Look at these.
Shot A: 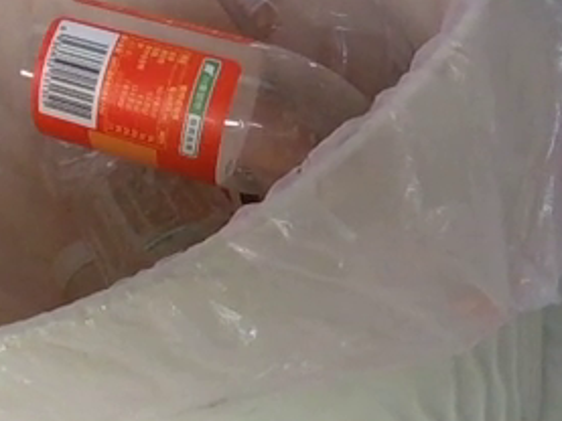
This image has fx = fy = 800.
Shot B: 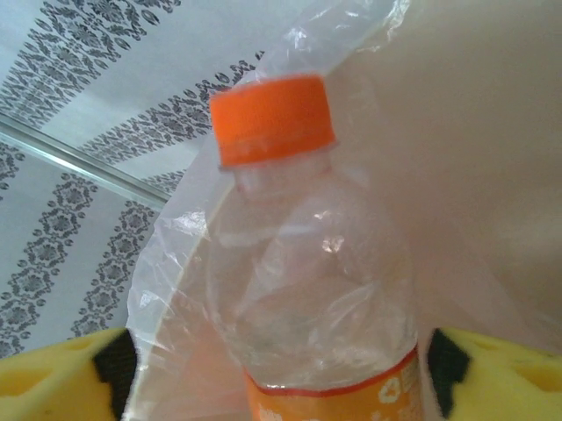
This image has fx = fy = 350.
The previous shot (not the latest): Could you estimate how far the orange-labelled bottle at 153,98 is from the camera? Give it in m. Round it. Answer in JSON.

{"result_m": 0.28}

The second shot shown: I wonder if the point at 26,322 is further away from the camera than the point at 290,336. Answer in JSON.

{"result": true}

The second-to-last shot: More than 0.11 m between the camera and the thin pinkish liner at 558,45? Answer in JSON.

{"result": true}

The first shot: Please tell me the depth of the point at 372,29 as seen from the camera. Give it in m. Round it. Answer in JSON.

{"result_m": 0.35}

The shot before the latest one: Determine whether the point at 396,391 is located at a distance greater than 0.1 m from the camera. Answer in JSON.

{"result": true}

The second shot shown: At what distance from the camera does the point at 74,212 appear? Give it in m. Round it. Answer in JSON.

{"result_m": 0.68}

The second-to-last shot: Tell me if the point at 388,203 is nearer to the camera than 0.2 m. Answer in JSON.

{"result": true}

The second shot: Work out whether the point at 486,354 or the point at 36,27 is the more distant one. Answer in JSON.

{"result": "point at 36,27"}

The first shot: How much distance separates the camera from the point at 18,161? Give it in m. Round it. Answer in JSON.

{"result_m": 0.37}

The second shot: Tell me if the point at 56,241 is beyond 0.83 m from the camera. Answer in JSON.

{"result": false}

